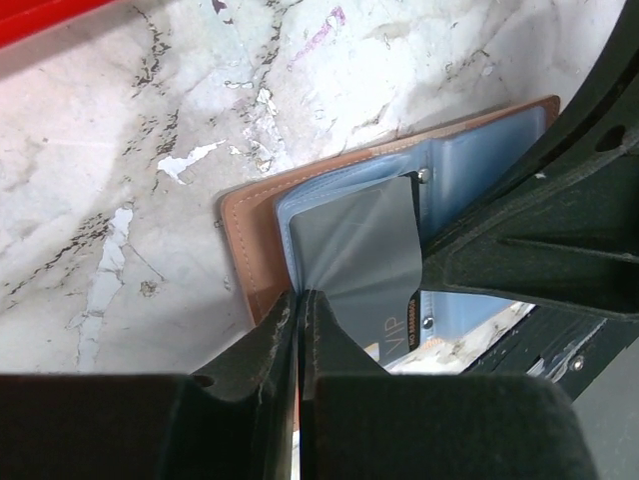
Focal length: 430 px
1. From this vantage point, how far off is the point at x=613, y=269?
around 15.3 cm
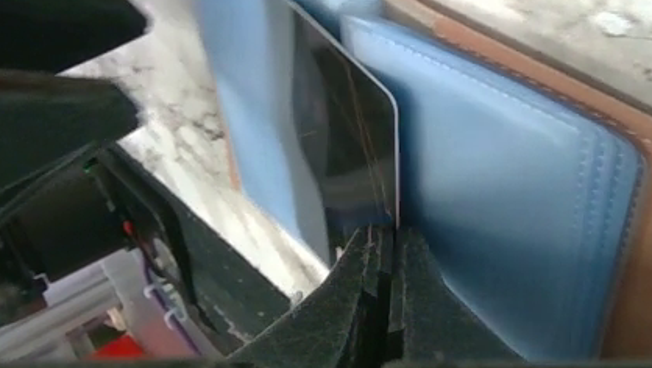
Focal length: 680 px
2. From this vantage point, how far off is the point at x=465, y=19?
around 11.8 cm
